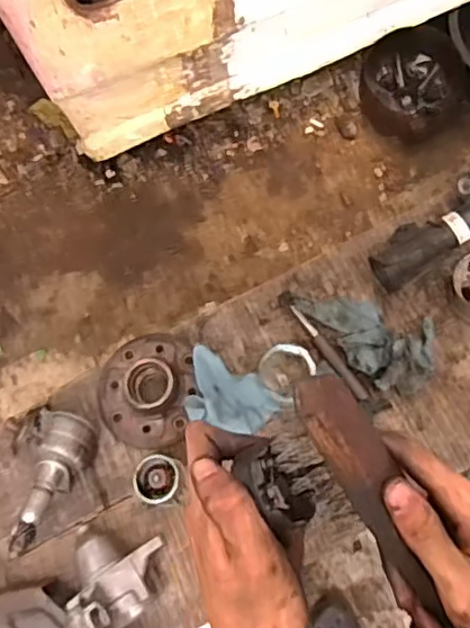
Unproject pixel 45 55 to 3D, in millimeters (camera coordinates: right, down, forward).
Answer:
(-371, -504, 1256)

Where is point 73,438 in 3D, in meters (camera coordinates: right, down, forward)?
(-0.190, 0.144, 0.828)

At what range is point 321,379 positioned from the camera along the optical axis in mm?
330

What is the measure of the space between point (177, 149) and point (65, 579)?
989mm

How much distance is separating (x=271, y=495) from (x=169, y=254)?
1182mm

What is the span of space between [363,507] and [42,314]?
48.43 inches

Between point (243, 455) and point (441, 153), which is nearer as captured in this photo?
point (243, 455)

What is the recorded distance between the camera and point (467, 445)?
33.77 inches

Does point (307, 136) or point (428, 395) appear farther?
point (307, 136)

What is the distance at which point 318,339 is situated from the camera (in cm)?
89.9

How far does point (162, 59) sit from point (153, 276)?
1.540 ft

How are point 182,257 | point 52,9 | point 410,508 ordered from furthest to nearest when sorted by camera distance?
point 182,257 → point 52,9 → point 410,508

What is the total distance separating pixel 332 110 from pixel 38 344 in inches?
33.81

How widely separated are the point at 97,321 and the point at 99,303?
40 mm

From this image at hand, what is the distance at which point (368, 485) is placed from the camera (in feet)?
1.112

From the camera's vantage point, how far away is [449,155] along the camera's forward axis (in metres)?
1.512

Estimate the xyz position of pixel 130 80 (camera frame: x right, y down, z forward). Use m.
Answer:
(-0.216, -0.483, 1.329)

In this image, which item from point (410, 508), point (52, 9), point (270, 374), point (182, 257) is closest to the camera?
point (410, 508)

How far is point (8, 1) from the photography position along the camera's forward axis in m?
1.194

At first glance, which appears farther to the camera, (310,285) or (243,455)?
(310,285)

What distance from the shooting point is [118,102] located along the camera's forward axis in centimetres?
136.1

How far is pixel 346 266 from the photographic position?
941 mm

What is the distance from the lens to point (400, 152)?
59.48 inches
